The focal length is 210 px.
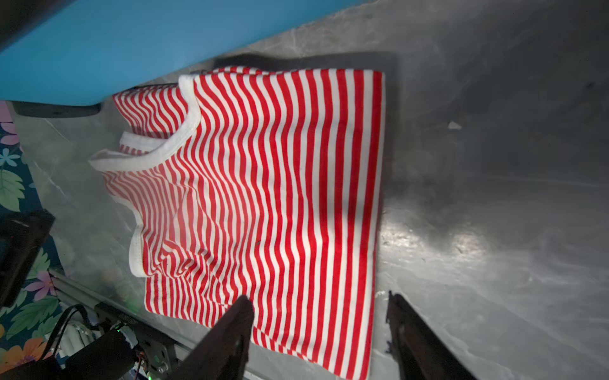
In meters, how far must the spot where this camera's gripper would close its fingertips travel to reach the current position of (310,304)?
0.08

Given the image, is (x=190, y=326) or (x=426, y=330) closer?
(x=426, y=330)

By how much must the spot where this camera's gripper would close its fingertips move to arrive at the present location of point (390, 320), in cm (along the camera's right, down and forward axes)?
(3.3, 0.5, -0.2)

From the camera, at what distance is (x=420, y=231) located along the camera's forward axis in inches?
5.08

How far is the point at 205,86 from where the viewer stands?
145 millimetres

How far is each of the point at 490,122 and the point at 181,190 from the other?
23.1 cm

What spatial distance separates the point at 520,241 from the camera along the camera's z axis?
11.0cm

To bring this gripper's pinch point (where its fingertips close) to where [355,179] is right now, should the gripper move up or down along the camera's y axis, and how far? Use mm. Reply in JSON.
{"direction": "up", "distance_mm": 53}

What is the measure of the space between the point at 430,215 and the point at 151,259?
28.6cm

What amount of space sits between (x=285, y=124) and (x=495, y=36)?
0.11 meters

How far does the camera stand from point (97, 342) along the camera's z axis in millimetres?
311

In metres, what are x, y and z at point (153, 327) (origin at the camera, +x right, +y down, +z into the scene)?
(-0.238, 0.198, 0.313)

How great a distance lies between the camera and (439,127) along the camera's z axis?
114mm

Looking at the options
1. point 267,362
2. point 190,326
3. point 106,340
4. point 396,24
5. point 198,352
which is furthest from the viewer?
point 106,340

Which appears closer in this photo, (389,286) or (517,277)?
(517,277)

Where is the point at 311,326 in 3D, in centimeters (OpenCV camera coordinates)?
(-0.3, 10.6, 17.0)

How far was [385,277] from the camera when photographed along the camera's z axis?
145 mm

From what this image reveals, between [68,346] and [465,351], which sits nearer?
[465,351]

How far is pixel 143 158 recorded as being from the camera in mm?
196

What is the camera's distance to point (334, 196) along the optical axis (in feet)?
0.45

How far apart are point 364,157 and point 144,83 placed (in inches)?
7.87

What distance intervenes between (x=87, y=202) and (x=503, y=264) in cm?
48.0

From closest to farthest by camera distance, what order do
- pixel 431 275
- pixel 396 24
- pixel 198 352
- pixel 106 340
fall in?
pixel 198 352 → pixel 396 24 → pixel 431 275 → pixel 106 340

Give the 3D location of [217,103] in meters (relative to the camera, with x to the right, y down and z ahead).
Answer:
(-0.069, -0.053, 0.150)

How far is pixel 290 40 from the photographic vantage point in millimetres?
134

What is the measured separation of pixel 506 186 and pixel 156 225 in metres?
0.30

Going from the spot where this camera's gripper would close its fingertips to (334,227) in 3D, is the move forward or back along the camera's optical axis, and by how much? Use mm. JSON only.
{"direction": "forward", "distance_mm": 47}
